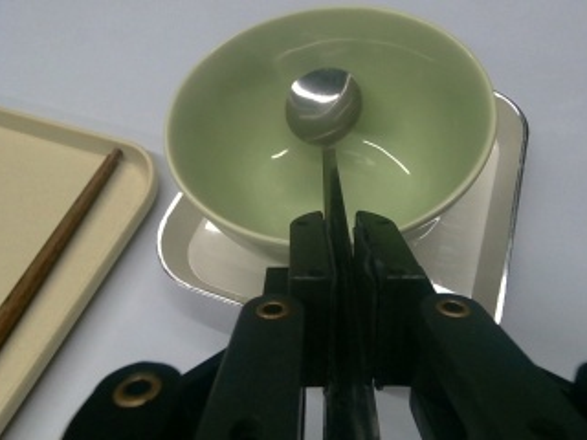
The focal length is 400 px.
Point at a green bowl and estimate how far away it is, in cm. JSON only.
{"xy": [413, 153], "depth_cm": 19.1}
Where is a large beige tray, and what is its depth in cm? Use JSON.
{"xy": [8, 165], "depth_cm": 24.2}
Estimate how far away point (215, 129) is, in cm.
17.5
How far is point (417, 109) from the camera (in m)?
0.183
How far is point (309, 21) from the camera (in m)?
0.178
